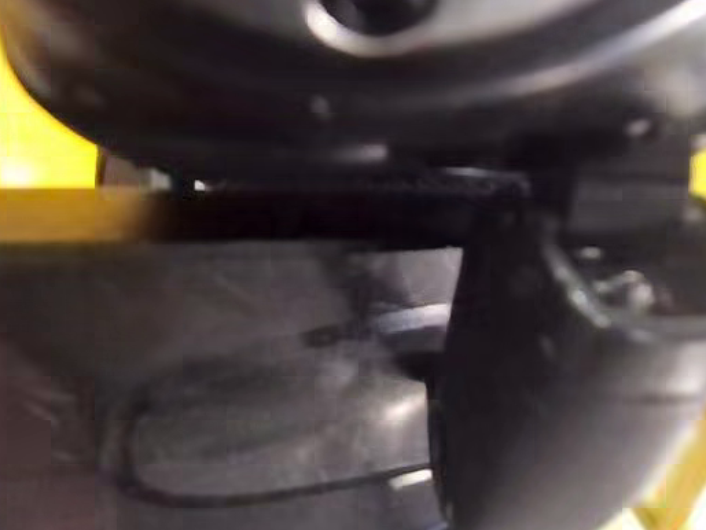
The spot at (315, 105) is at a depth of 4.8 cm.
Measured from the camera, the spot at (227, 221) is 8.0 cm away.
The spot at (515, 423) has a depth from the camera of 5.7 cm.
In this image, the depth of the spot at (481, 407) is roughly 6.2 cm.
